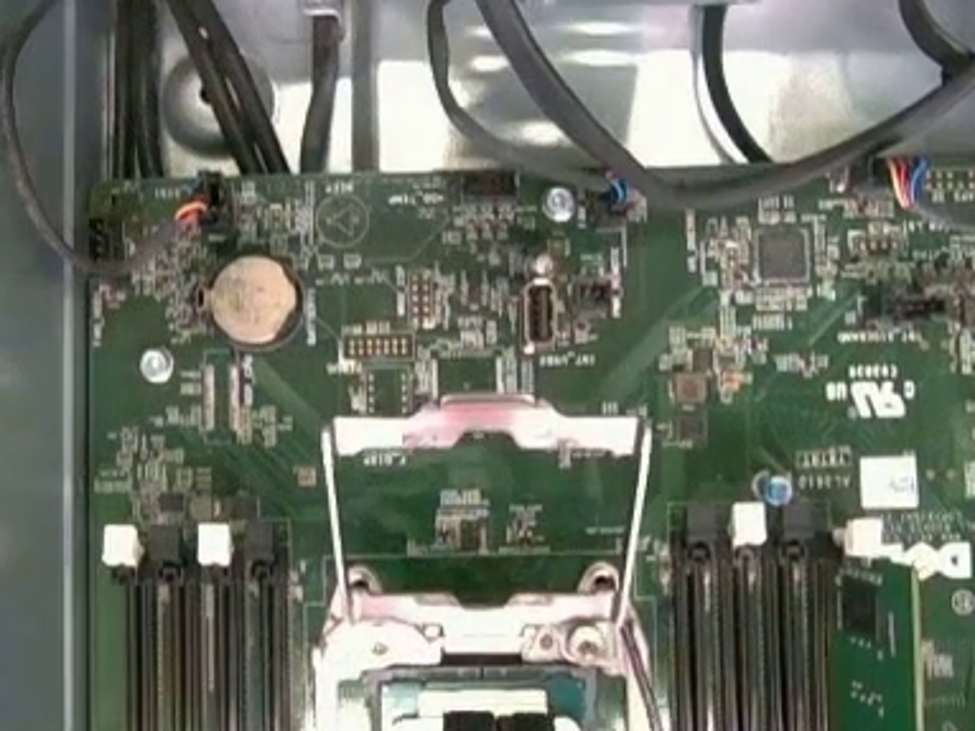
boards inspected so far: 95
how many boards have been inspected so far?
95 boards have been inspected so far.
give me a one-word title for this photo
Motherboard
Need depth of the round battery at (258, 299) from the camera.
9 in.
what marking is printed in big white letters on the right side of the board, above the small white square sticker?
A UL recognition mark, upside down
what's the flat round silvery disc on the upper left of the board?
It's a coin cell battery.
